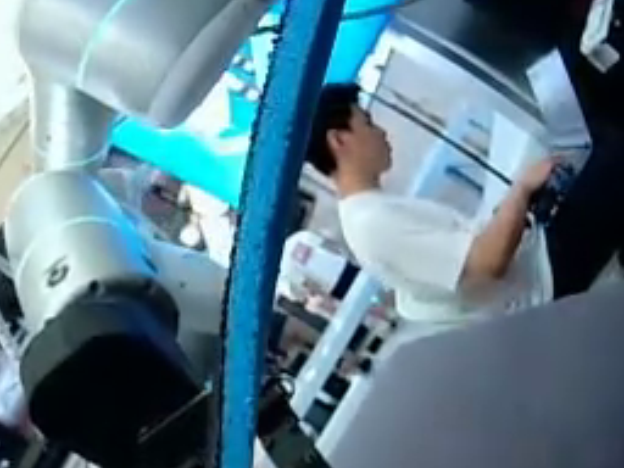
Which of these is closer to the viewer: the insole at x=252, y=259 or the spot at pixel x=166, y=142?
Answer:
The insole at x=252, y=259.
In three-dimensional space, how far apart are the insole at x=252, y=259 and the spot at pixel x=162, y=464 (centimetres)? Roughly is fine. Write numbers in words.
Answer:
Twenty centimetres.
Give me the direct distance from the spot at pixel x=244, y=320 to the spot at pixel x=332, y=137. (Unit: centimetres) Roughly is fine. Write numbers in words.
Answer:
One hundred twenty-four centimetres.
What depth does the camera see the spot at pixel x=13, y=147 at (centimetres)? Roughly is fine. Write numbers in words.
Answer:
Five hundred thirty-six centimetres.
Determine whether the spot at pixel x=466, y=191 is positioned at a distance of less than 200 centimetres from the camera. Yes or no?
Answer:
No.
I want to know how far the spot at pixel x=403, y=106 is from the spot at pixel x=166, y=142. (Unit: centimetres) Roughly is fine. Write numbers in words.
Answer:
Two hundred three centimetres.
